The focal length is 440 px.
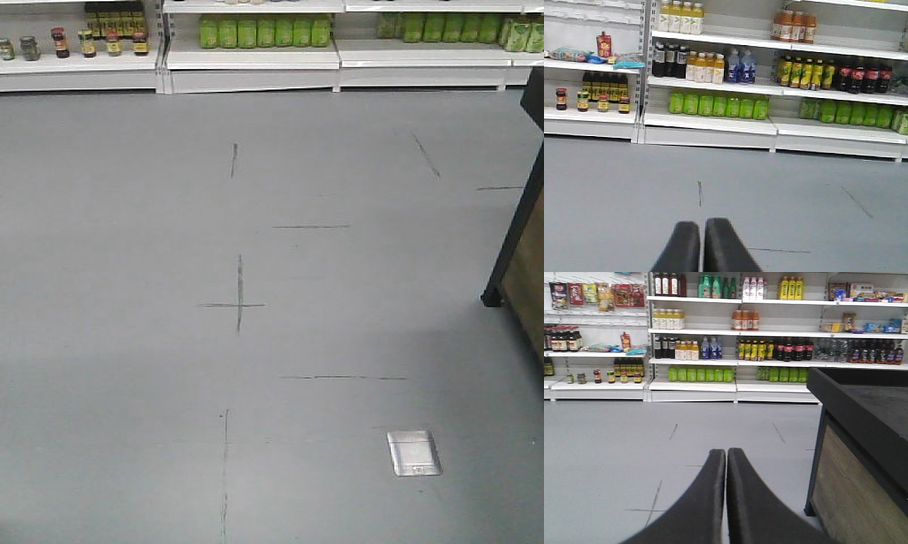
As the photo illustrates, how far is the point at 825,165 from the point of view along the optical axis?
280.7 cm

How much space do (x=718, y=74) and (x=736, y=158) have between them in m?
0.547

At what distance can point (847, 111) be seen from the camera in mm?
3136

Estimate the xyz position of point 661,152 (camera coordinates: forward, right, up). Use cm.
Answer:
(265.8, -39.4, -10.1)

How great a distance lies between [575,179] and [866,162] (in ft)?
6.065

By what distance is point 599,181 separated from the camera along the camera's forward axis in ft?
7.155

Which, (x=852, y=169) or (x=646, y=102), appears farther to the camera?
(x=646, y=102)

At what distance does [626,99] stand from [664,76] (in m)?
0.294

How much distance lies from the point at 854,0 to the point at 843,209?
1284 mm

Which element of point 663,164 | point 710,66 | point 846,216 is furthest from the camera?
point 710,66

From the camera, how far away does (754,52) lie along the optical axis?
307.5cm

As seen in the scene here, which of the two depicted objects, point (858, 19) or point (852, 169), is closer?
point (852, 169)

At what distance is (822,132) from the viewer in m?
2.979

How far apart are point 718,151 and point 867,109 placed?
113.1cm

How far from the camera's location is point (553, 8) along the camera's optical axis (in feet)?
9.125

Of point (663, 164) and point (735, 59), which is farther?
point (735, 59)

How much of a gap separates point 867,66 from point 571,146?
6.656 feet

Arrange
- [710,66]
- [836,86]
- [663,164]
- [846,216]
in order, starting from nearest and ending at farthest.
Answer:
[846,216] → [663,164] → [710,66] → [836,86]

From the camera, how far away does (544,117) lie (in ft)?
8.532

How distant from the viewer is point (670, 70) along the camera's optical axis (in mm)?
2813

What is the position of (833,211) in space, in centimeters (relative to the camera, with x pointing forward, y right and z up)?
(221.7, 53.2, -37.8)

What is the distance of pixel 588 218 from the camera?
1.843m

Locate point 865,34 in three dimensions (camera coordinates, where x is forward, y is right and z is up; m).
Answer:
(3.124, 0.962, 0.703)
